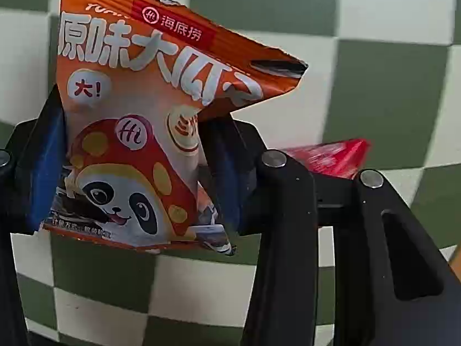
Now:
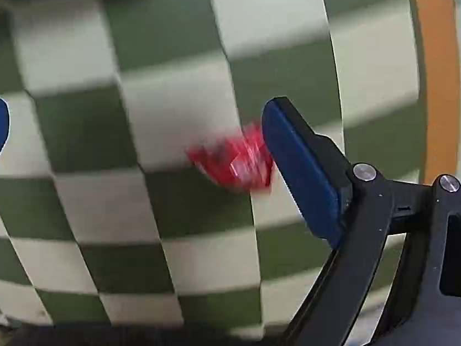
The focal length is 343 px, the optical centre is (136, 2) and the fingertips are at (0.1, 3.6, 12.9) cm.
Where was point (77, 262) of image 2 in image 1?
[45, 248]
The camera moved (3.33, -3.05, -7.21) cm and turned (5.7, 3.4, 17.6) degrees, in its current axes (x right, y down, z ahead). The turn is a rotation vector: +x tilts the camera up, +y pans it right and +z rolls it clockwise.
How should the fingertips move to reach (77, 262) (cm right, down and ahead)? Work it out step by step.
Match in image 1: (45, 248)
Lens distortion: too large to triangulate
Estimated depth ≈ 24.4 cm
Right of the camera ≈ -5.5 cm
Down from the camera ≈ 23.9 cm
From the fingertips = (right, down, depth) - fingertips = (-5.5, 23.9, 24.4) - (0.1, 3.6, 12.9) = (-5.6, 20.3, 11.5) cm
Is that point where the fingertips would close? no
